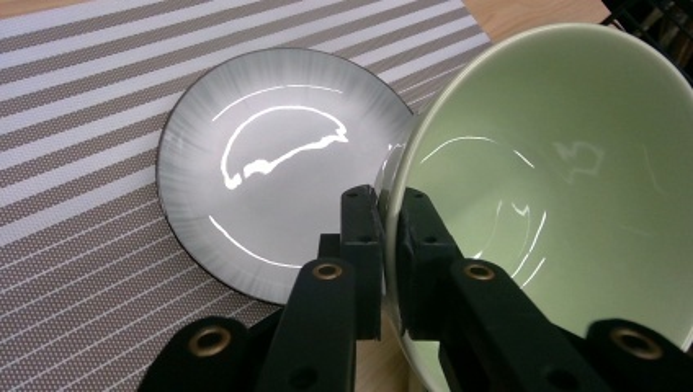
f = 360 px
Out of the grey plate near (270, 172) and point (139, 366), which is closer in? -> point (139, 366)
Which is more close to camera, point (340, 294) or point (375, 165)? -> point (340, 294)
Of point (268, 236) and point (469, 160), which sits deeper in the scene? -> point (268, 236)
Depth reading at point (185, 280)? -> 22.1 centimetres
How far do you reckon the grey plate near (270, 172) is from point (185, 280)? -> 8.9 centimetres
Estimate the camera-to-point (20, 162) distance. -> 21.8 centimetres
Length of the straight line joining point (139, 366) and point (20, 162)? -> 14.6 centimetres
